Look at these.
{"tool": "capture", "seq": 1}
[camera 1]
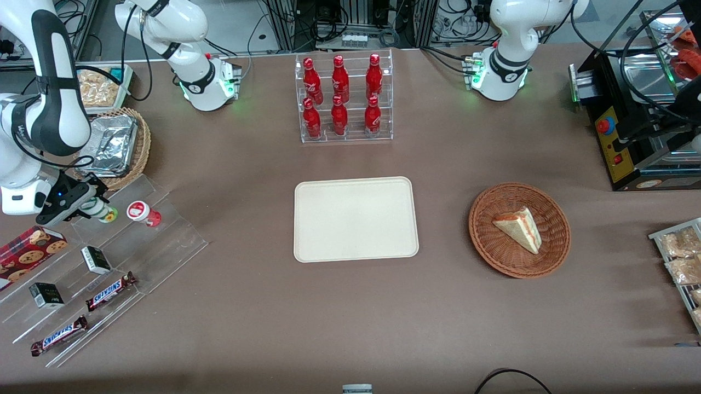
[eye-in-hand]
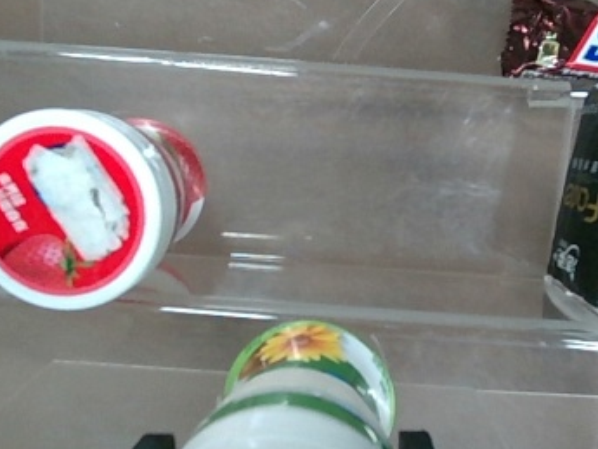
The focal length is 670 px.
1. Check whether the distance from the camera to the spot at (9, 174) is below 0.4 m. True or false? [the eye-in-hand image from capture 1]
True
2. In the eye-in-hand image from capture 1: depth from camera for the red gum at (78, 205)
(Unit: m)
~0.180 m
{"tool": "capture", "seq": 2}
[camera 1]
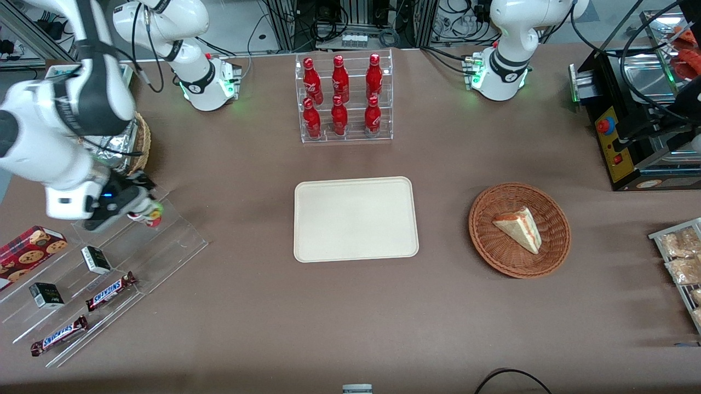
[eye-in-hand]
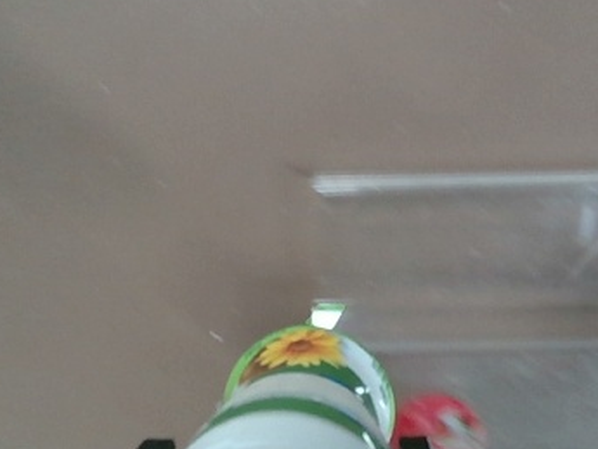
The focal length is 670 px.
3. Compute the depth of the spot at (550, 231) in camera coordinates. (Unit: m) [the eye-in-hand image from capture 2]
~0.416 m
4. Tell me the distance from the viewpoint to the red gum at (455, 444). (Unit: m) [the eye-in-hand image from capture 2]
~0.298 m
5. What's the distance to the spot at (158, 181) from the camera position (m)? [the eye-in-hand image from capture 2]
~0.432 m
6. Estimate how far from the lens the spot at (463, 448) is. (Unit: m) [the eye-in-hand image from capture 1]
~0.212 m
